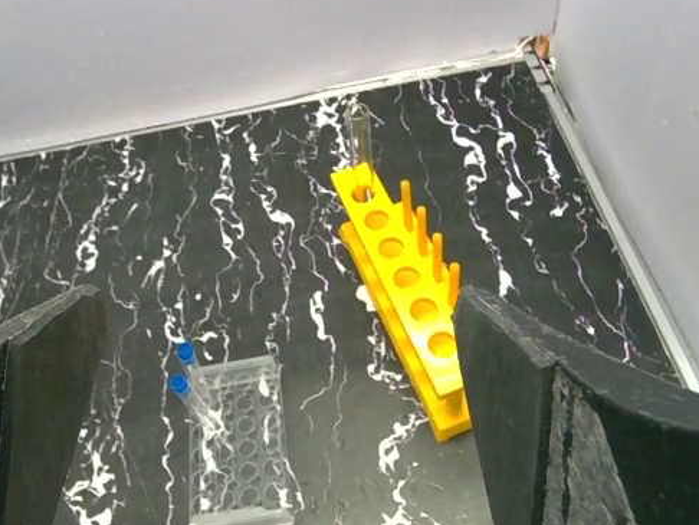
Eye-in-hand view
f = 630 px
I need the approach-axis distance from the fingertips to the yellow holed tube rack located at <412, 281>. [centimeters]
Approx. 20.7 cm
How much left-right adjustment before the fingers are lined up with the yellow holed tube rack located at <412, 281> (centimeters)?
Right: 9.4 cm
